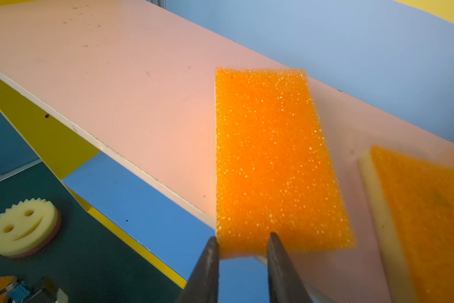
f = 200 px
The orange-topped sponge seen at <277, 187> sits 3.5 cm from the gripper's fingertips.
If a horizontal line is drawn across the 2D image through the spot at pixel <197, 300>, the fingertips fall above it.
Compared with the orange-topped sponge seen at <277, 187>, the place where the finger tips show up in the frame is lower.
